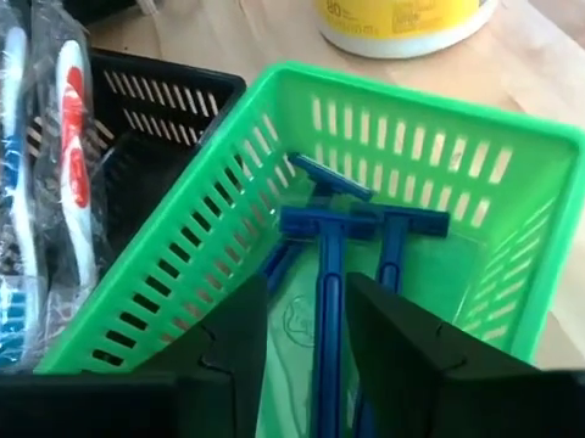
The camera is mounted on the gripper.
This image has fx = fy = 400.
Aligning the TCP with the black basket located at [171, 90] requires a shift to the left.
In the end effector's own frame, reaching the green basket located at [511, 159] takes a move of 67 mm right, 29 mm up and 32 mm forward.
To line up on the black basket located at [171, 90], the camera view shows the gripper should go up.
Projected onto the approach axis, the distance from the fingertips to the black basket located at [171, 90] comes to 103 mm.
